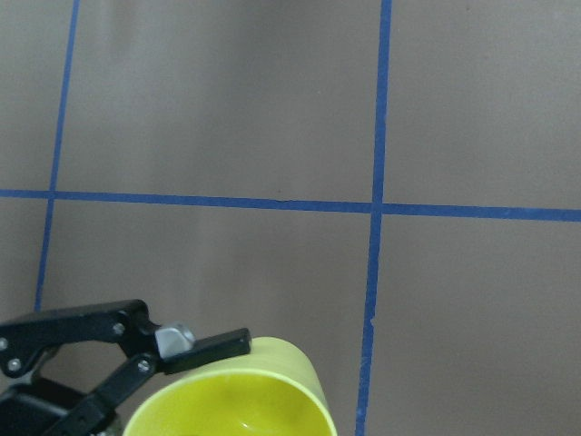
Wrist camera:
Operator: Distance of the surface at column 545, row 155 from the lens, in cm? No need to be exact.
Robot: 35 centimetres
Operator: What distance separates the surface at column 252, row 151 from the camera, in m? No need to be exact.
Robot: 0.44 metres
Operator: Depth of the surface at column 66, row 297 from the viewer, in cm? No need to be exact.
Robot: 50 centimetres
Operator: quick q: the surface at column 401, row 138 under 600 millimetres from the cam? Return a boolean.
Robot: true
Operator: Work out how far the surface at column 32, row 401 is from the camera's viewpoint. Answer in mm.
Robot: 198 millimetres
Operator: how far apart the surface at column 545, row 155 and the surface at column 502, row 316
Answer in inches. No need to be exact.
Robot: 5 inches
